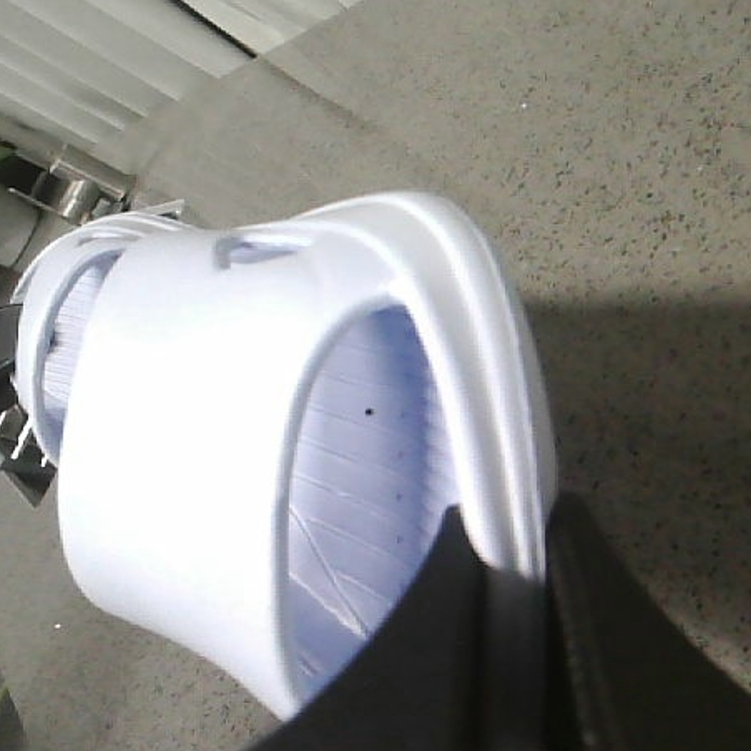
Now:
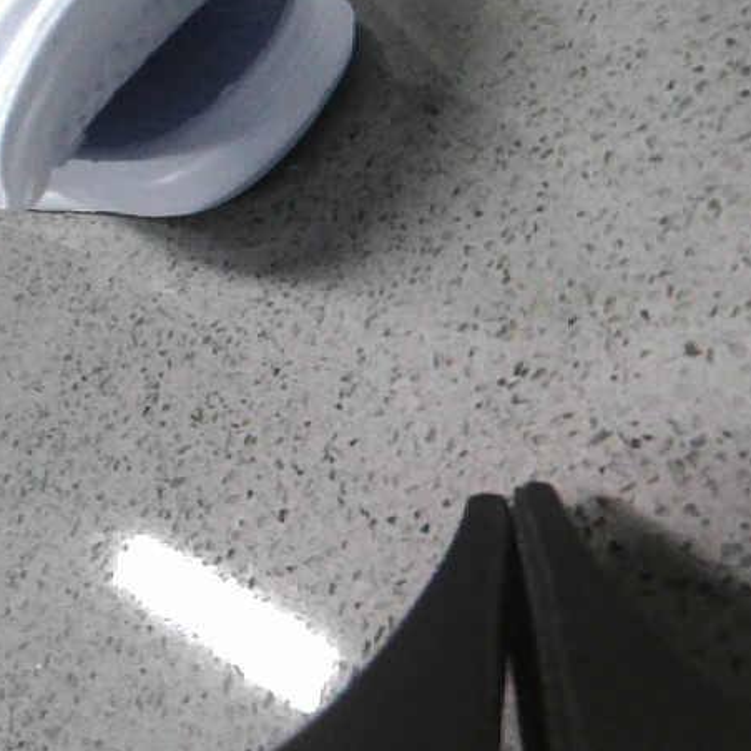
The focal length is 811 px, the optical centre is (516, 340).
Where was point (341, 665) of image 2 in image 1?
out of view
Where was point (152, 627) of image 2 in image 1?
out of view
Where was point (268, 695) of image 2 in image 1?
out of view
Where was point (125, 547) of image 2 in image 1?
out of view
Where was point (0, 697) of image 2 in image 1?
out of view
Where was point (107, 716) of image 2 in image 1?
out of view
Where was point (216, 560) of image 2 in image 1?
out of view
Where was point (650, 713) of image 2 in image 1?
on the gripper
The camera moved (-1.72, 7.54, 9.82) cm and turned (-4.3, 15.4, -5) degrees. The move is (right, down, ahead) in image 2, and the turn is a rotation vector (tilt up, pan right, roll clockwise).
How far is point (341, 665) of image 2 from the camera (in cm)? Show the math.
Same point in image 1: out of view, so can't triangulate
Depth by eye ≈ 14.4 cm
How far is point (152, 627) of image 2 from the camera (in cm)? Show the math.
Same point in image 1: out of view, so can't triangulate
Depth by eye ≈ 16.9 cm
